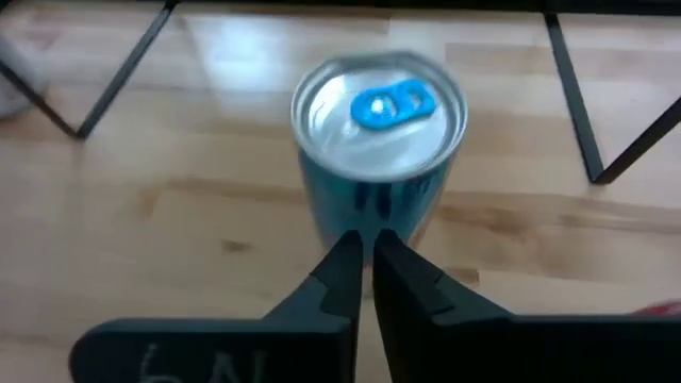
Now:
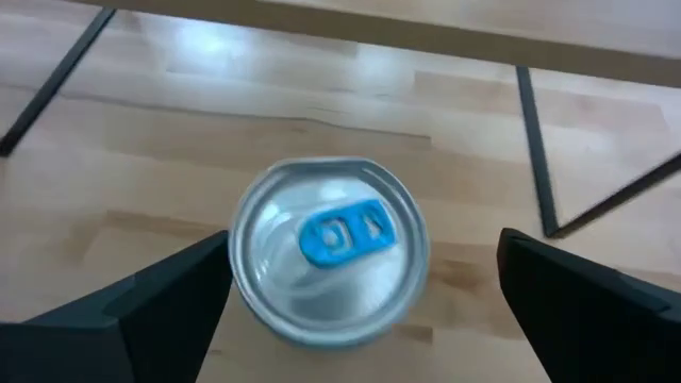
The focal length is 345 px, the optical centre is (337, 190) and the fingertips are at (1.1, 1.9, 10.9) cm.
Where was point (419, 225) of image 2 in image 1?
[458, 99]
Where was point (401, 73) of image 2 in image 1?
[432, 46]
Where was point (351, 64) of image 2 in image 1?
[382, 41]
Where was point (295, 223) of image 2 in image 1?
[347, 99]
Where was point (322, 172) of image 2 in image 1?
[371, 67]
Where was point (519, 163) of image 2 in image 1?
[558, 116]
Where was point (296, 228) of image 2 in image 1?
[348, 101]
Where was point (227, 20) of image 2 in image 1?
out of view
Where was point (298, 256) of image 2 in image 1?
[350, 123]
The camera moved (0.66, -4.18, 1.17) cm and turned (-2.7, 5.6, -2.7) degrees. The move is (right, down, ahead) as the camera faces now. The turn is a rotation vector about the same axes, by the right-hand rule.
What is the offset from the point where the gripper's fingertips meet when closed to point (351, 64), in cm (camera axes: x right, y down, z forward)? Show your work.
In image 1: (382, 41)
Lens distortion: small
Corrected for the turn = (382, 41) rotated by (2.7, -5.6, 2.7) degrees = (356, 24)
Parallax in y = 24 - 64 = -40 px
Pixels from centre = 24 - 190 = -166 px
Depth = (focal length * move down - pixels from centre * move ahead) / parallax = (345 * (-4.18) - (-166) * 1.17) / (-40) = (-1442.1 - (-194.22)) / (-40) = -1247.88 / (-40) = 31.2 cm
Right of the camera = (x - centre x) * depth / focal length = (351 - 337) * 31.2 / 345 = 1.3 cm
Down from the camera = (y - centre y) * depth / focal length = (64 - 190) * 31.2 / 345 = -11.4 cm
Offset = (right, down, depth) - fingertips = (1.3, -11.4, 31.2) - (1.1, 1.9, 10.9) = (0.2, -13.3, 20.3) cm
Would the fingertips close on that exact spot? no
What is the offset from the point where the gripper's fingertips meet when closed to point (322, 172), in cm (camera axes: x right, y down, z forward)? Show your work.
In image 1: (371, 67)
Lens distortion: small
Corrected for the turn = (371, 67) rotated by (2.7, -5.6, 2.7) degrees = (344, 50)
Parallax in y = 50 - 172 = -122 px
Pixels from centre = 50 - 190 = -140 px
Depth = (focal length * move down - pixels from centre * move ahead) / parallax = (345 * (-4.18) - (-140) * 1.17) / (-122) = (-1442.1 - (-163.8)) / (-122) = -1278.3 / (-122) = 10.5 cm
Right of the camera = (x - centre x) * depth / focal length = (322 - 337) * 10.5 / 345 = -0.5 cm
Down from the camera = (y - centre y) * depth / focal length = (172 - 190) * 10.5 / 345 = -0.5 cm
Offset = (right, down, depth) - fingertips = (-0.5, -0.5, 10.5) - (1.1, 1.9, 10.9) = (-1.6, -2.4, -0.4) cm
Would the fingertips close on that exact spot? no
